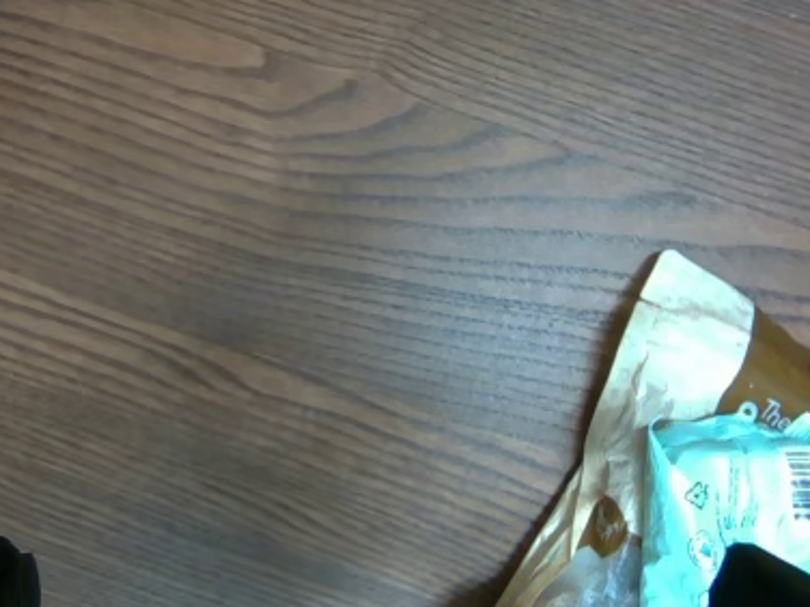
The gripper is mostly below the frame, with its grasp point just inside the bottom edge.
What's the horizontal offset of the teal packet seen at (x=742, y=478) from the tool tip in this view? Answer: Right 0.131m.
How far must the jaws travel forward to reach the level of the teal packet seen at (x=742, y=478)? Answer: 0.121m.
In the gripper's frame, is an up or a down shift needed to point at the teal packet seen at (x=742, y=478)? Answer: Down.
